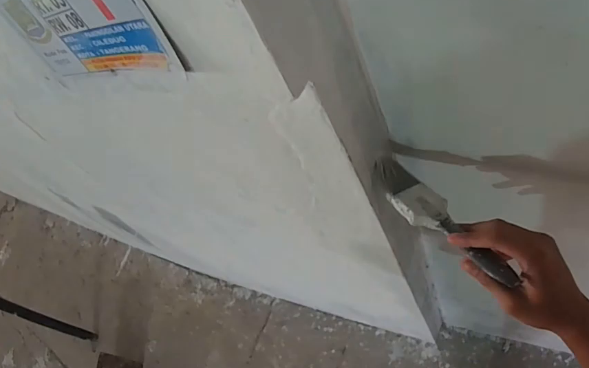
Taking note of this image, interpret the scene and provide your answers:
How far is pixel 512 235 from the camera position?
36.7cm

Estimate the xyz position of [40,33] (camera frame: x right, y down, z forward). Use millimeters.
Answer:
(-279, -167, 381)

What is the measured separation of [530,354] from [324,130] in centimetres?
137.7

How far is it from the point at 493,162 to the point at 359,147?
174 millimetres

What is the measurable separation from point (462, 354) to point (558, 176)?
3.925 feet

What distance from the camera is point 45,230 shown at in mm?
2768

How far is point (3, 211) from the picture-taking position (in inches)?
125.98

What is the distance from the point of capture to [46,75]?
1.552 ft

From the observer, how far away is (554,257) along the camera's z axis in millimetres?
349

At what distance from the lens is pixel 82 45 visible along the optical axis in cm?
37.8

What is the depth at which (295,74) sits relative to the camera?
1.049ft

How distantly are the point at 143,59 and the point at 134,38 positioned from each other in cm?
2.8

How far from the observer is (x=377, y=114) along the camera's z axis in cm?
48.0

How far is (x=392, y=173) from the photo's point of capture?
50.4cm

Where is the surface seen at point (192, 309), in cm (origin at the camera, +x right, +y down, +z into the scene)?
(-51.1, 60.6, 197.3)

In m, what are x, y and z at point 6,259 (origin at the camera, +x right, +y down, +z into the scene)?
(-2.417, 0.568, 2.885)
